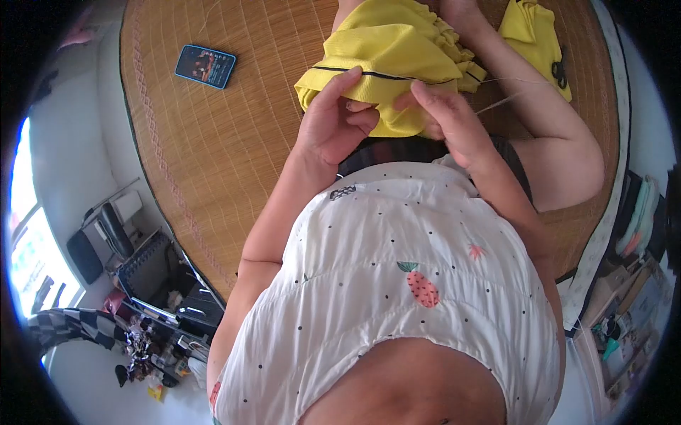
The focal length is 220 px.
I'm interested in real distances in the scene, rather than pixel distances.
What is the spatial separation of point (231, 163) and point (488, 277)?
0.521 metres

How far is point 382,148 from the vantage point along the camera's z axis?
30.1 cm

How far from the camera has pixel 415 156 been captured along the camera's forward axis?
0.928 feet

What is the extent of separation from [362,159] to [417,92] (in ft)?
0.455

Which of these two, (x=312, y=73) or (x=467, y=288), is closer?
(x=467, y=288)

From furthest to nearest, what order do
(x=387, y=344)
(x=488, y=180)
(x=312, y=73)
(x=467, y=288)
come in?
(x=312, y=73), (x=488, y=180), (x=467, y=288), (x=387, y=344)

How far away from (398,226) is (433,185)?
0.276ft

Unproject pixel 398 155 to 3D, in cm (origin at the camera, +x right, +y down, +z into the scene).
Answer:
(7.4, -9.1, 28.8)

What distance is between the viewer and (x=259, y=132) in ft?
1.389

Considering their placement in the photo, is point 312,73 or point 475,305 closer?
point 475,305

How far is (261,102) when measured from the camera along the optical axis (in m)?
0.384

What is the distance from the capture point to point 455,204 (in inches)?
9.04

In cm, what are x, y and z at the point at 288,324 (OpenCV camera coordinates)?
(-3.9, 7.0, 13.5)

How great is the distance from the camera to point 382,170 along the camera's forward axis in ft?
0.891

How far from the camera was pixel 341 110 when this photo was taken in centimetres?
21.0

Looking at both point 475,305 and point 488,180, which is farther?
point 488,180

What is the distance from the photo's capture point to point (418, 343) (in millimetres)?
127

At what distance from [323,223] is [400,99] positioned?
0.531ft

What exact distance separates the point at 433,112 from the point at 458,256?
0.452ft

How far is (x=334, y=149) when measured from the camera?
230 mm

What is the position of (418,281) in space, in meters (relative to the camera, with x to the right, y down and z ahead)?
(0.057, 0.047, 0.159)

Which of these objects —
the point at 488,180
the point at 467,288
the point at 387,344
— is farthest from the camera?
the point at 488,180

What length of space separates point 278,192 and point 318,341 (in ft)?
0.593
